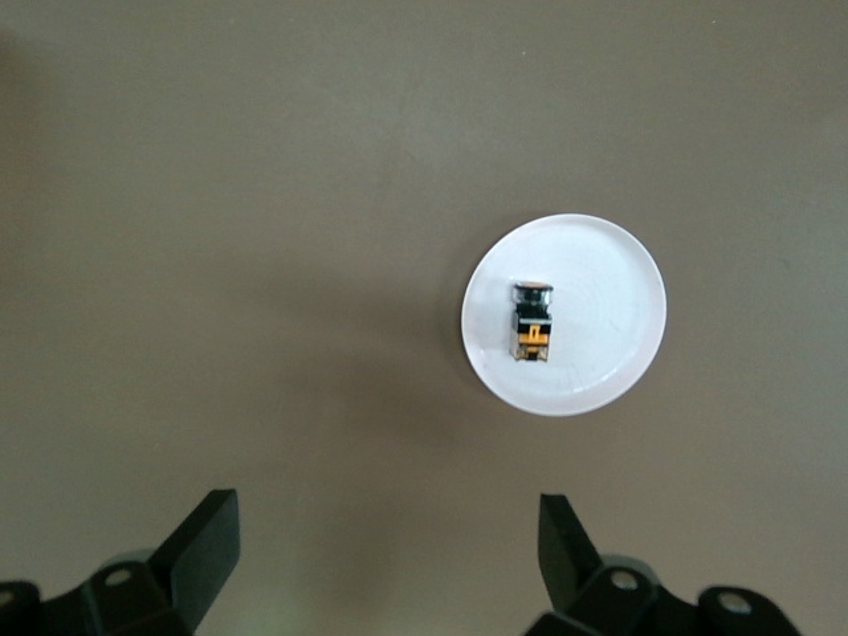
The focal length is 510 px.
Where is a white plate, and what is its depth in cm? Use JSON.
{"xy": [607, 305], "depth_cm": 47.3}
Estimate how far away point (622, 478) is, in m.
0.52
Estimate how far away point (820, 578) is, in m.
0.55
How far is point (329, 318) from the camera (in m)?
0.47
